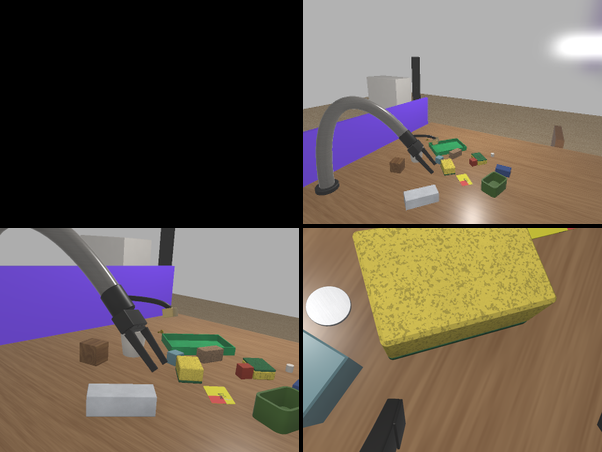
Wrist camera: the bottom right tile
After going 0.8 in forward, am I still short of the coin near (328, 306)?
Yes
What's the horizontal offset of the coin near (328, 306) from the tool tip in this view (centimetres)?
Left by 9.8 cm
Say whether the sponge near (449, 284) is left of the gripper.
Yes
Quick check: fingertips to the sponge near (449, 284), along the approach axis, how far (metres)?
~0.024 m
